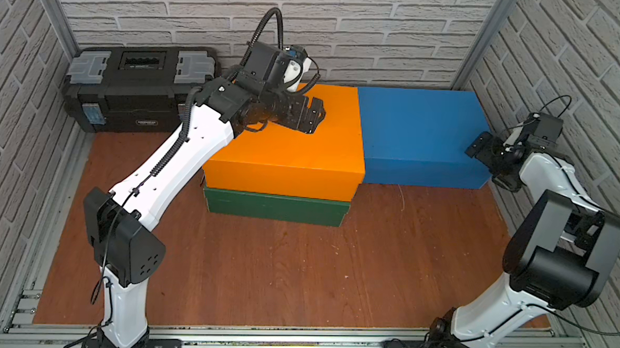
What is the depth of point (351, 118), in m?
0.843
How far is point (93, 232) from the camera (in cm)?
50.4
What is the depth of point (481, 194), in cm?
101.0
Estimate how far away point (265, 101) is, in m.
0.625
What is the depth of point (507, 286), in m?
0.535
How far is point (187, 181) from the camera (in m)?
0.525
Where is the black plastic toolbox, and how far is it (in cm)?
(104, 89), 99.0 cm
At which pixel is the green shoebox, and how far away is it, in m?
(225, 201), 0.896 m
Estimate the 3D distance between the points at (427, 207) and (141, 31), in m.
0.921
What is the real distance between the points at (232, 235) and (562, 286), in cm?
63.1
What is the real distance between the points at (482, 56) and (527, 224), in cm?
75.5
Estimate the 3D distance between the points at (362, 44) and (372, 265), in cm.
62.9
